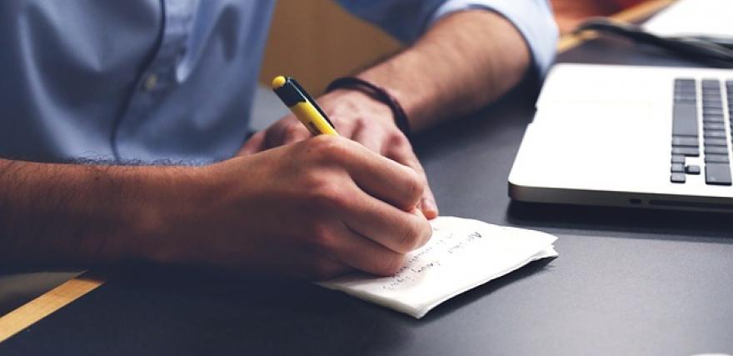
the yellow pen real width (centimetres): 1.2
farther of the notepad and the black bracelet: black bracelet
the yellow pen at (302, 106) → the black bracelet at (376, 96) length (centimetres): 21.0
